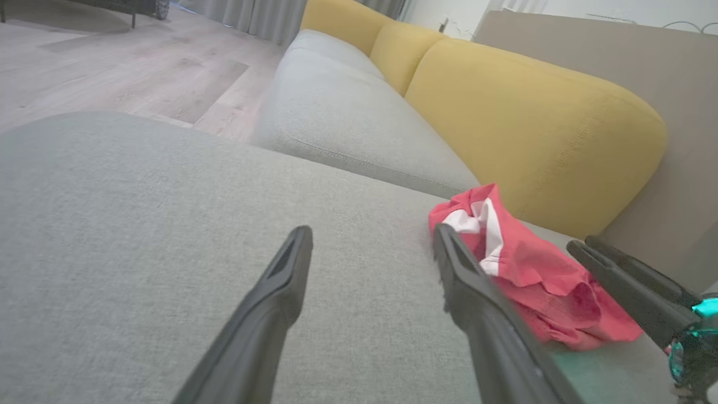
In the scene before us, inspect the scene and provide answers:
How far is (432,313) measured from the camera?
0.27 metres

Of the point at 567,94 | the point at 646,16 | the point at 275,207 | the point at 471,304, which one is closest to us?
the point at 471,304

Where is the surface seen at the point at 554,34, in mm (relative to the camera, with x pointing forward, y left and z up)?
(1173, -773, 663)

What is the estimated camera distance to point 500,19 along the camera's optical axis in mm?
1545

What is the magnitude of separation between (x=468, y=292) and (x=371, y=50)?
2.88 metres

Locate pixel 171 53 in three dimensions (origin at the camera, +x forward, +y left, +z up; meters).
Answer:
(1.804, 1.092, 0.867)

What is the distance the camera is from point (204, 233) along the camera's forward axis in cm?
25.2

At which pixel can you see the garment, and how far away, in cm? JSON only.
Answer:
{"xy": [521, 263], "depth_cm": 27.3}

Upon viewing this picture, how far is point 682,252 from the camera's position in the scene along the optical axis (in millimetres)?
640

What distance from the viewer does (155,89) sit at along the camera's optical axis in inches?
52.52

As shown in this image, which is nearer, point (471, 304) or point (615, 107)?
point (471, 304)

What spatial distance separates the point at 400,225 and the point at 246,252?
7.29 inches

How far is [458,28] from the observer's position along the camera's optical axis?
1957mm

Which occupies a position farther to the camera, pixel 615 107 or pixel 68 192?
pixel 615 107

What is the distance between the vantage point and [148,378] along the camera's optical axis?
160 mm

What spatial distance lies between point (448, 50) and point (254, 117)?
0.93 meters

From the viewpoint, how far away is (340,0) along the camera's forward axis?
252.3 centimetres

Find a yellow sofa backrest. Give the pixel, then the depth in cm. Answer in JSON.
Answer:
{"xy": [534, 112], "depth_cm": 75.8}

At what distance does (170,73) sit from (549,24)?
174.6 centimetres
